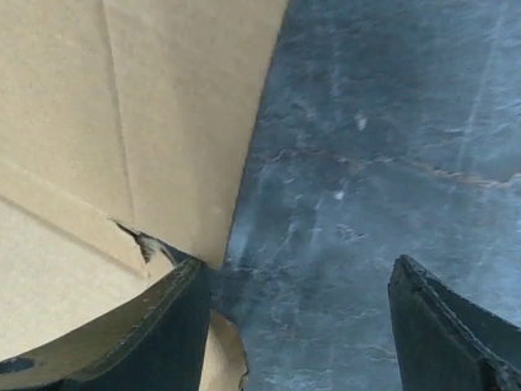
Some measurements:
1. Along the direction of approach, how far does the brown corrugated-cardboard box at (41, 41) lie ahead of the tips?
Around 6.9 centimeters
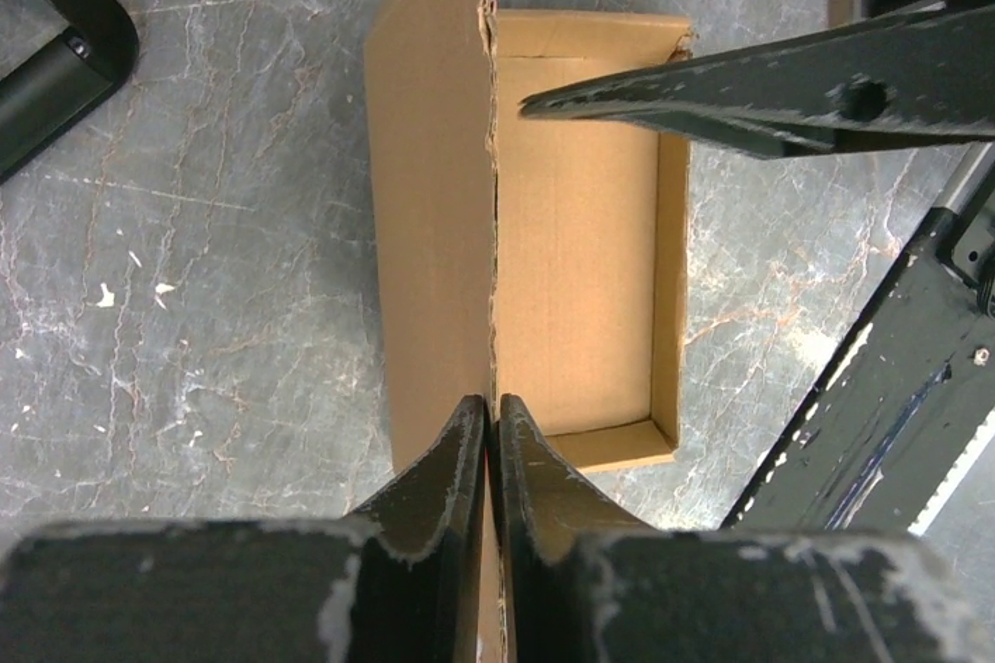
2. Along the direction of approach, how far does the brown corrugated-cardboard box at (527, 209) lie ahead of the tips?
Around 15.6 centimeters
